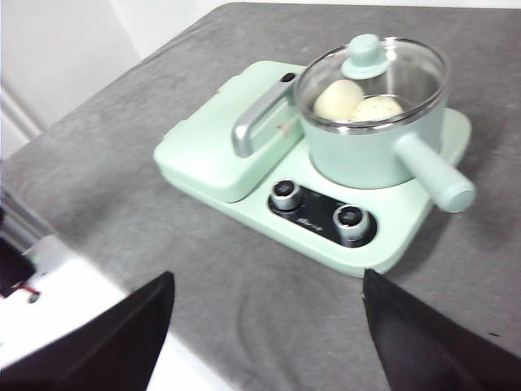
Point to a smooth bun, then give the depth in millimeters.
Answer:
column 339, row 98, 425 millimeters
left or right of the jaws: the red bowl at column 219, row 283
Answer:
No red bowl in view
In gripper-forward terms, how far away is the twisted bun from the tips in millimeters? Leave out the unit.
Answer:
300
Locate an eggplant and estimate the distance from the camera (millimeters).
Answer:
Not in this picture
